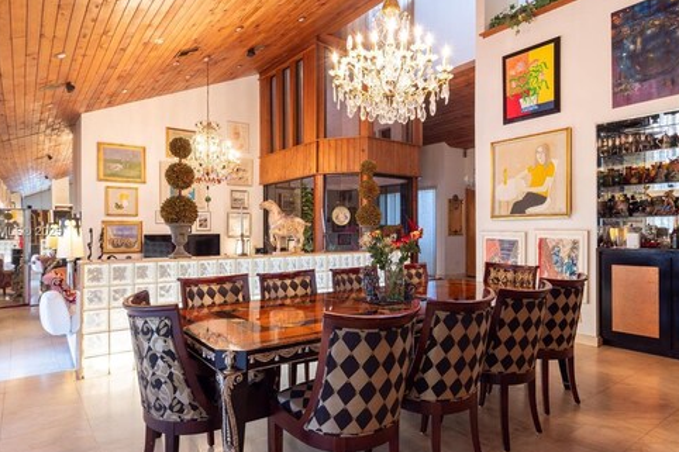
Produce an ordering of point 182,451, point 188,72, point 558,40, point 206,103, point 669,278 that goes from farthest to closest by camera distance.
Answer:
point 206,103, point 188,72, point 558,40, point 669,278, point 182,451

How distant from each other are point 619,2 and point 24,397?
686 centimetres

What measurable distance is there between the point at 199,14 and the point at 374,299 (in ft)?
12.5

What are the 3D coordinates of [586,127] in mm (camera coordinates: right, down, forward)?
(2833, -1128, 5024)

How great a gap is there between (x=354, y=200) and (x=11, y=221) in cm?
729

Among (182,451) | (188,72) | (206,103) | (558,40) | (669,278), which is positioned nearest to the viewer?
(182,451)

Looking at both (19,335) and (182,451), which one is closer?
(182,451)

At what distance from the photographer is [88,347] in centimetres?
377

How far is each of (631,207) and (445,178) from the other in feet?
18.8

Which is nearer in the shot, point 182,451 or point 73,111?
point 182,451

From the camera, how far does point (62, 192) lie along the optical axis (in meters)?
15.8

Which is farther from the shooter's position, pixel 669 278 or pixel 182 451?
pixel 669 278

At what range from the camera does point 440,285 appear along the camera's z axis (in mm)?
4020

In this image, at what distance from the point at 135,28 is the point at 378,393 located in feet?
14.8

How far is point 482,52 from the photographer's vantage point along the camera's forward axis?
6123 millimetres

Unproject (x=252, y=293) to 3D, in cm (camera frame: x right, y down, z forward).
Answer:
(-93, 73, 461)

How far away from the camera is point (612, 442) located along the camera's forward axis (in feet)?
8.77

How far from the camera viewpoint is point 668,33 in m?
4.45

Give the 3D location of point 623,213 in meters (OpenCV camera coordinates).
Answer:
(3.20, -0.14, 4.93)

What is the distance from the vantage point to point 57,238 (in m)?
8.36

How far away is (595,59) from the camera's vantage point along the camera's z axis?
16.3 ft

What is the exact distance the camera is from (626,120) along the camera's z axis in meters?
4.73

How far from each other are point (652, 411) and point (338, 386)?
2702mm
